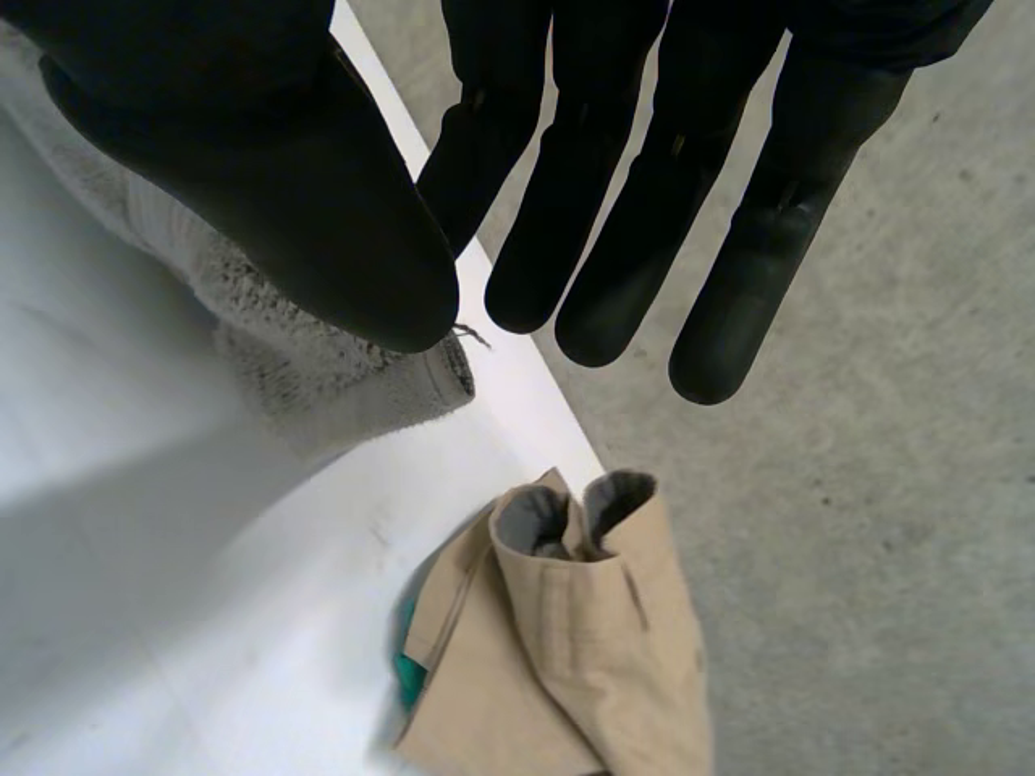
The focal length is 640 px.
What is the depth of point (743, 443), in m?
0.696
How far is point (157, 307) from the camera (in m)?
0.349
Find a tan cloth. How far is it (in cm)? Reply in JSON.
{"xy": [558, 634], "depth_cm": 31.3}
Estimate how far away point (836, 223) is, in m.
0.610
